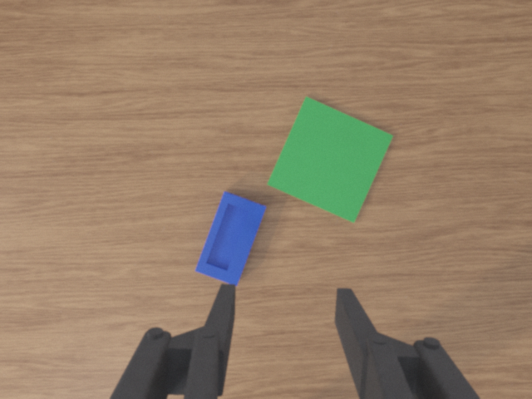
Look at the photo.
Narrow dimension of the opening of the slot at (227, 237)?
0.8 inches
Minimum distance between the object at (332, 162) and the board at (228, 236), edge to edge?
0.8 inches
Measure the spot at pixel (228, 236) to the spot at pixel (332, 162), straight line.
4.9 inches
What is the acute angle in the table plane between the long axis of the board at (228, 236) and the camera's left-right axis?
70 deg
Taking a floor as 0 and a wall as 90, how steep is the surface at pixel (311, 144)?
0 deg
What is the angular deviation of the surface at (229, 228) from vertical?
90 deg
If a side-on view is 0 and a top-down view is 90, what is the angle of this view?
88 deg
